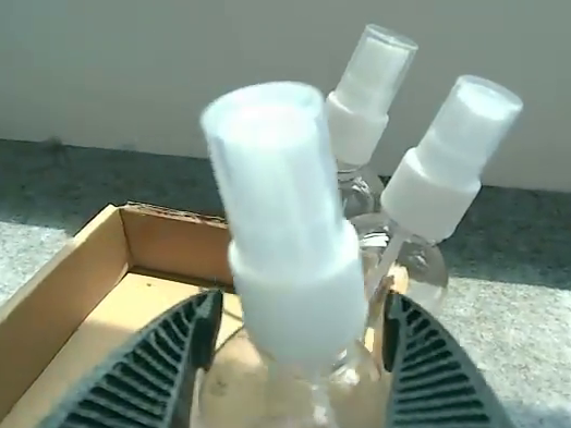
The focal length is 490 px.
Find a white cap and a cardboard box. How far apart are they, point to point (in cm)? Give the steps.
White cap: pixel (360, 102), depth ≈ 15.7 cm
Cardboard box: pixel (140, 258), depth ≈ 27.3 cm
Difference across the image ≈ 11.9 cm
Depth difference = 27.3 - 15.7 = 11.6 cm
Distance = sqrt(difference across the image^2 + depth difference^2) = sqrt(11.9^2 + 11.6^2) = 16.6 cm
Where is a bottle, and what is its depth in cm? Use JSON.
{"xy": [432, 187], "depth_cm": 12.7}
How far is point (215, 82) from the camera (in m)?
0.348
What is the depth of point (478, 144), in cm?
11.7
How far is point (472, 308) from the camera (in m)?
0.255
